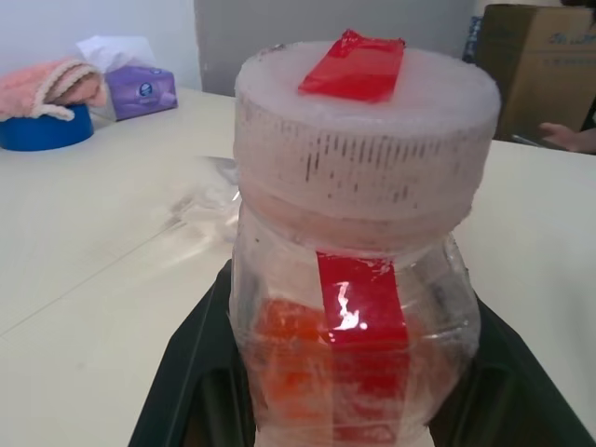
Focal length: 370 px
Say which is nearer to the lens: the point at column 154, row 66 or the point at column 455, row 396. -> The point at column 455, row 396
For the log: distance between the point at column 583, row 312 and the point at column 221, row 288? Write numbers in words. -> Twenty-eight centimetres
Need depth of the point at column 244, row 410 from the camera. Write numbers in words. -> Six centimetres
What's the depth of the point at column 226, row 237 in this frame? Write numbers in words. -> Thirty-one centimetres
Which is further into the scene, the point at column 583, row 312 or the point at column 221, row 288? -> The point at column 583, row 312
How far does the camera sit from the point at column 474, row 365? Write numbers in words. -> Six centimetres
